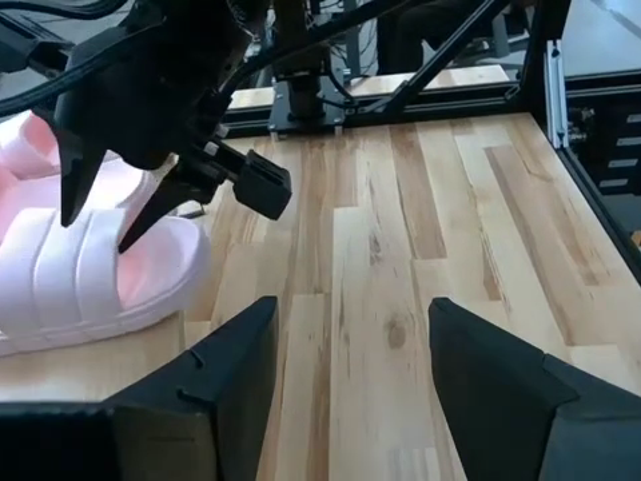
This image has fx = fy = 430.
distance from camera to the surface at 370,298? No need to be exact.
475mm
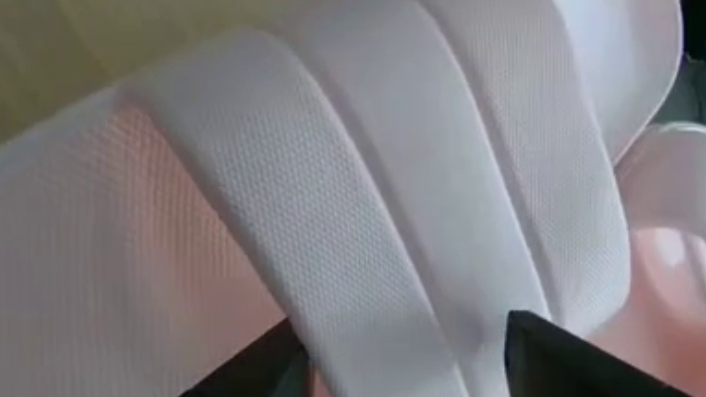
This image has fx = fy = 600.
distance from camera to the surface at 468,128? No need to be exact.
114mm
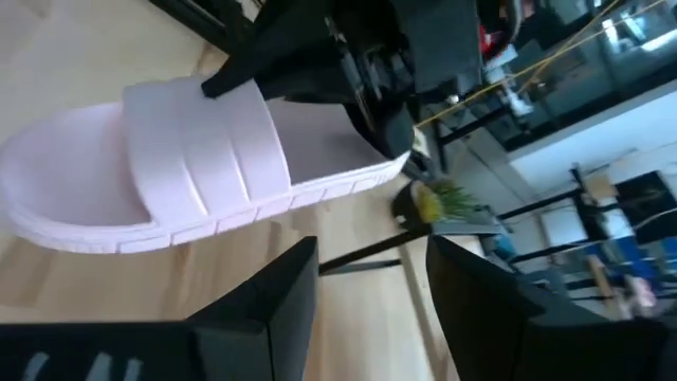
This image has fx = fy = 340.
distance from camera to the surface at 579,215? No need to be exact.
3027mm
